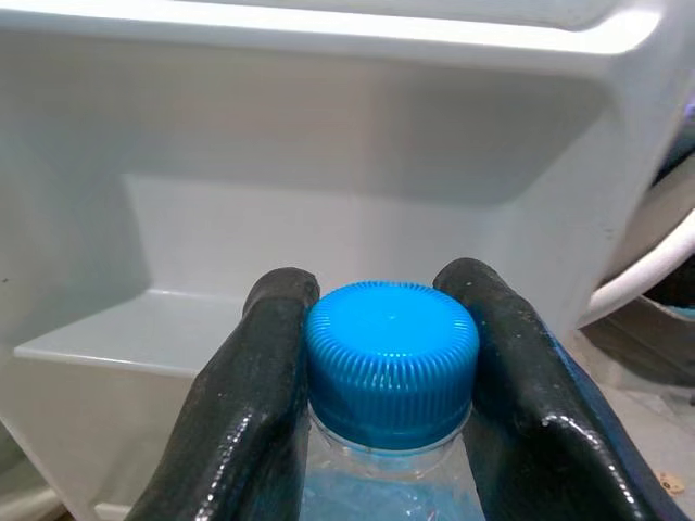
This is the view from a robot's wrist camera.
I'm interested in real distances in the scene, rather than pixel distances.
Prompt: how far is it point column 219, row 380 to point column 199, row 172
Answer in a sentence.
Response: The distance from point column 219, row 380 to point column 199, row 172 is 21.6 centimetres.

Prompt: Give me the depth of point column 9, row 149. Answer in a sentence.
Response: Point column 9, row 149 has a depth from the camera of 25.4 centimetres.

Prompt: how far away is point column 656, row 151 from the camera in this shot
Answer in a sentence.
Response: Along the camera's viewing axis, point column 656, row 151 is 14.6 centimetres out.

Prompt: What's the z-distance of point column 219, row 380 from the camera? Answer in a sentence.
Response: The distance between the lens and point column 219, row 380 is 6.1 centimetres.

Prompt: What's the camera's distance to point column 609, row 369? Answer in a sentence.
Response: Along the camera's viewing axis, point column 609, row 369 is 111.3 centimetres out.

